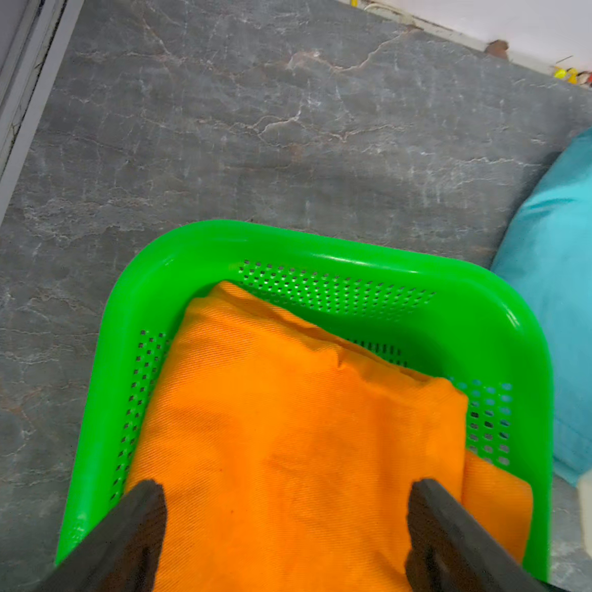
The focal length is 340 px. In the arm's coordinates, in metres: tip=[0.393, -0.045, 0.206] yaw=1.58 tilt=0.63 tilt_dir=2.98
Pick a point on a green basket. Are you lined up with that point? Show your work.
Green basket: pixel (425, 310)
Where the gripper would land if lowered vertically: (256, 418)
Offset right in the picture ≈ 0.121 m
Offset up in the picture ≈ 0.067 m
Picture right, in the arm's axes = (cos(yaw), sin(yaw)) = (cos(1.58), sin(1.58)) = (-0.009, 1.000)
Picture up, in the arm's axes = (-sin(yaw), cos(yaw)) = (-1.000, -0.009)
Move = offset right × picture right + offset up × picture up = 0.121 × (-0.009, 1.000) + 0.067 × (-1.000, -0.009) = (-0.068, 0.120) m
New position = tip + move = (0.393, -0.045) + (-0.068, 0.120) = (0.325, 0.075) m
Length of the move = √((-0.068)² + 0.120²) = 0.138 m
Lined up (within 0.02 m)? 0.138 ≥ 0.02, so no
